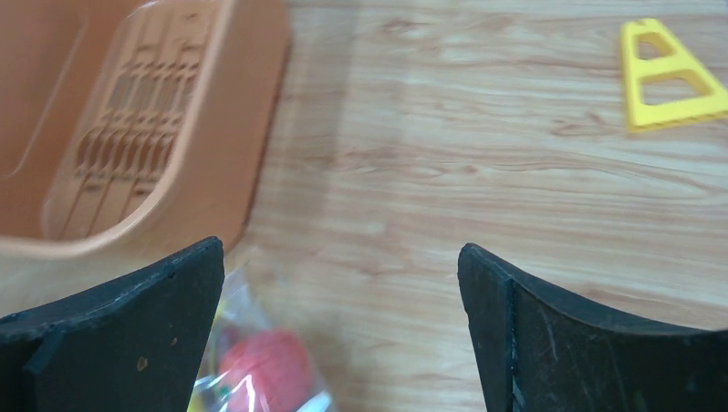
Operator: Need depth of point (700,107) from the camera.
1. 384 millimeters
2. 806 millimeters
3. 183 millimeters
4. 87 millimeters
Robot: 1.
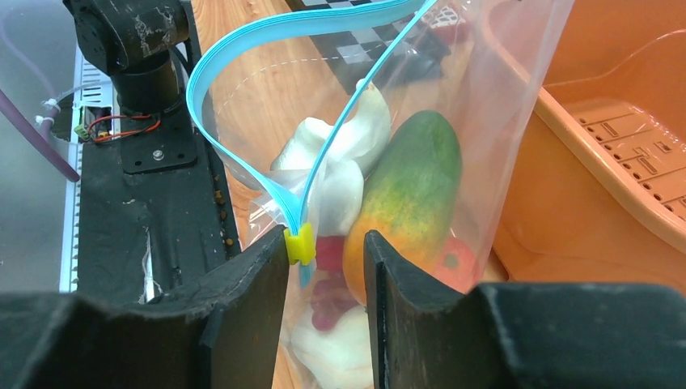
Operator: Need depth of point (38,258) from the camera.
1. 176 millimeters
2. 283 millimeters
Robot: 2.
